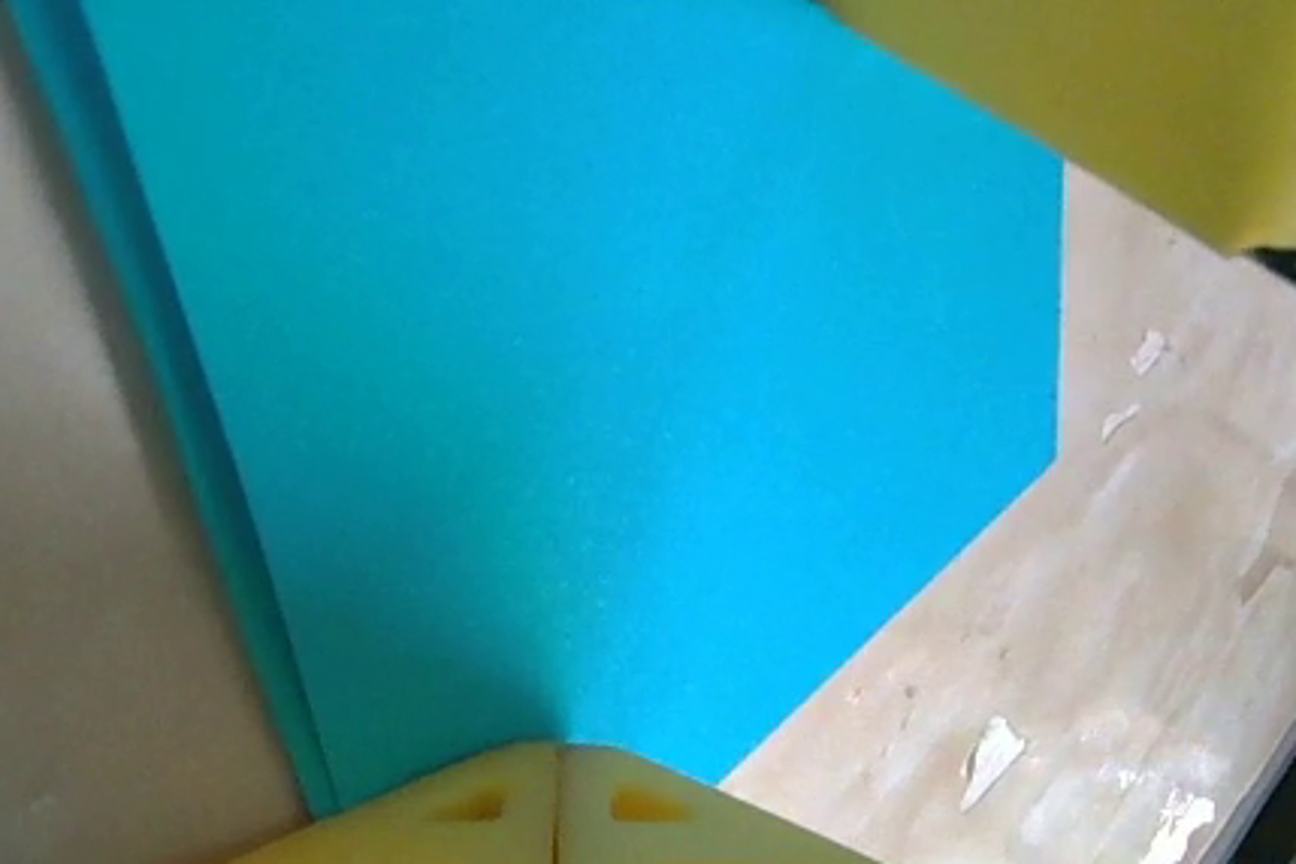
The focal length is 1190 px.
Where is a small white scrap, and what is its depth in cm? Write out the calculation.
Pixel: (1001, 744)
Edges: (962, 809), (1011, 729)
Size in pixels = √((1011 − 962)² + (809 − 729)²) = 94 px
Physical size ≈ 1.2 cm
Distance from the camera = focal length × physical size ÷ size in pixels = 1190 × 1.2 ÷ 94 = 15.2 cm
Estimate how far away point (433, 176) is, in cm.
7.0
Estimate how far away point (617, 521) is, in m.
0.090
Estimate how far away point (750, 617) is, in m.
0.106
